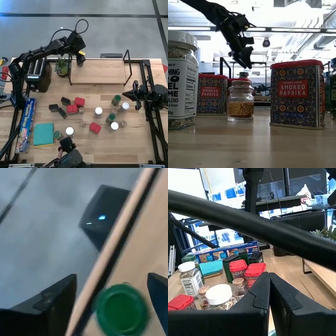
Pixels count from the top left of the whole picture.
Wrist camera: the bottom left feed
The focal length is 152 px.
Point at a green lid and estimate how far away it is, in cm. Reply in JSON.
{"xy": [122, 308], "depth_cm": 12.1}
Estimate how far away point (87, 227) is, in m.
0.695
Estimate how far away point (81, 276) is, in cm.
124.5
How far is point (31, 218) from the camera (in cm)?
159.6
